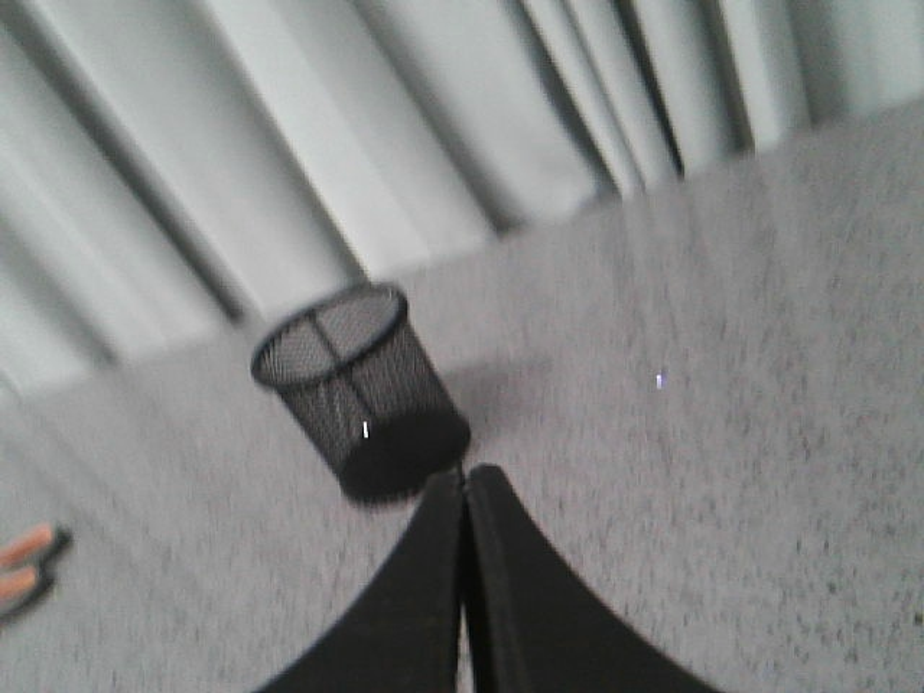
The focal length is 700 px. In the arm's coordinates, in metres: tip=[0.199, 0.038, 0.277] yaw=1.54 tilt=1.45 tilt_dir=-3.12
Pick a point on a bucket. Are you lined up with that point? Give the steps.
Bucket: pixel (363, 391)
Where the gripper would land if it went straight down: below the picture
Error right in the picture ≈ -0.087 m
Error up in the picture ≈ 0.200 m
Picture right, in the arm's axes = (cos(yaw), sin(yaw)) = (cos(1.54), sin(1.54)) = (0.031, 1.000)
Picture up, in the arm's axes = (-sin(yaw), cos(yaw)) = (-1.000, 0.031)
Move = error right × picture right + error up × picture up = -0.087 × (0.031, 1.000) + 0.200 × (-1.000, 0.031) = (-0.203, -0.081) m
New position = tip + move = (0.199, 0.038) + (-0.203, -0.081) = (-0.004, -0.043) m
Length of the move = √((-0.203)² + (-0.081)²) = 0.219 m
Lined up (within 0.02 m)? 0.219 ≥ 0.02, so no
